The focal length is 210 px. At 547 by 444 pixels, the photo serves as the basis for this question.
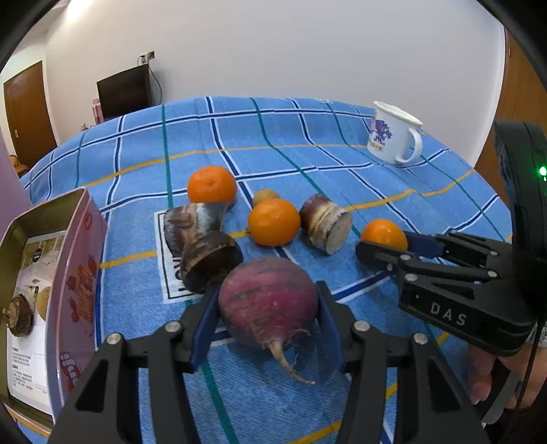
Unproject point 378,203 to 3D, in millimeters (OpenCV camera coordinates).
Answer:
(131, -36, 220)

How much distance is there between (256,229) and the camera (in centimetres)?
15.4

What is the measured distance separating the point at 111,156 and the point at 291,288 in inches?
12.23

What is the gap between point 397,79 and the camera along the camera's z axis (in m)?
0.77

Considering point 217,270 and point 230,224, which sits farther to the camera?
point 230,224

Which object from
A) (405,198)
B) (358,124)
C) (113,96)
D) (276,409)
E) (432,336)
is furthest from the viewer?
(113,96)

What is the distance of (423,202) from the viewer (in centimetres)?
21.9

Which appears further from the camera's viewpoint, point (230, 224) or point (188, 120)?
point (188, 120)

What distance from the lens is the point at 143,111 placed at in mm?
261

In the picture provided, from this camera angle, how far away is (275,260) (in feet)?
0.34

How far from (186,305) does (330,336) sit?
0.09 meters

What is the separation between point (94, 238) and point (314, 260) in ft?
0.63

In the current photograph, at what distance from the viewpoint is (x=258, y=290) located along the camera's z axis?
8.8 cm

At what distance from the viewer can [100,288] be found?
0.12 meters

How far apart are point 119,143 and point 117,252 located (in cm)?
20.3

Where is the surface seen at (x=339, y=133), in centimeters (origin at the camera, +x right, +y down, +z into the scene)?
(13.6, -19.1, 34.9)

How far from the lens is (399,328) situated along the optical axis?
0.390ft

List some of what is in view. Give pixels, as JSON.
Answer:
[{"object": "pink tin", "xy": [80, 273]}]
